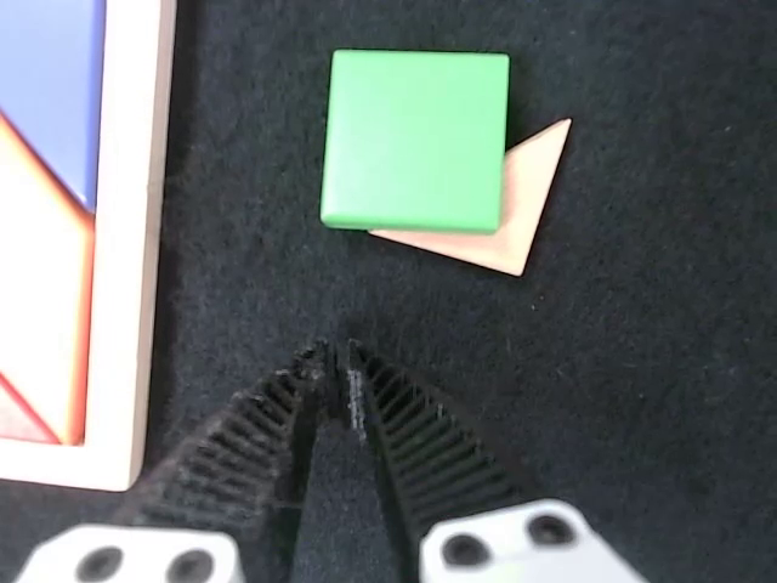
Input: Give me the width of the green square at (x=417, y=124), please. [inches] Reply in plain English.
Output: The green square at (x=417, y=124) is approximately 1.4 inches in width.
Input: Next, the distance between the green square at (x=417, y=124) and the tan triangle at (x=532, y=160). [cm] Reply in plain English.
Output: The green square at (x=417, y=124) and the tan triangle at (x=532, y=160) sit about 2.7 centimeters from each other.
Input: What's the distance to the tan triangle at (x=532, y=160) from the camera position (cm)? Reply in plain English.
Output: The tan triangle at (x=532, y=160) has a depth from the camera of 11.6 centimeters.
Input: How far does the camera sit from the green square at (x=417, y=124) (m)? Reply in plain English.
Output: Relative to the camera, the green square at (x=417, y=124) sits at a depth of 0.107 meters.
